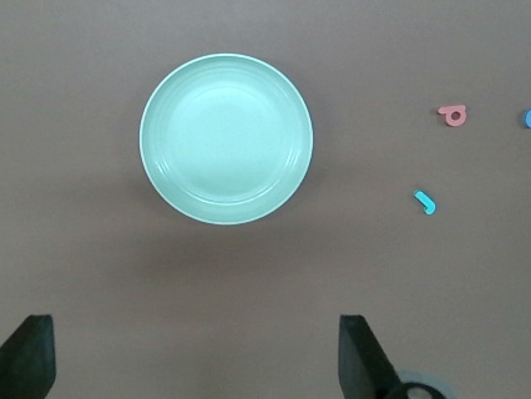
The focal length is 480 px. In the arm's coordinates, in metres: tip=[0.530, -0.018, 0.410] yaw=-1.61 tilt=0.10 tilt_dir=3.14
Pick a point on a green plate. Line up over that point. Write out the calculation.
Green plate: at (226, 140)
Spot straight below the gripper: (218, 130)
Offset right in the picture ≈ 0.009 m
Offset up in the picture ≈ -0.012 m
Picture right, in the arm's axes = (cos(yaw), sin(yaw)) = (cos(-1.61), sin(-1.61)) = (-0.039, -0.999)
Picture up, in the arm's axes = (-sin(yaw), cos(yaw)) = (0.999, -0.039)
Move = offset right × picture right + offset up × picture up = 0.009 × (-0.039, -0.999) + (-0.012) × (0.999, -0.039) = (-0.012, -0.009) m
New position = tip + move = (0.530, -0.018) + (-0.012, -0.009) = (0.518, -0.027) m
Length of the move = √((-0.012)² + (-0.009)²) = 0.015 m
Lined up already (within 0.02 m)? 0.015 < 0.02, so yes
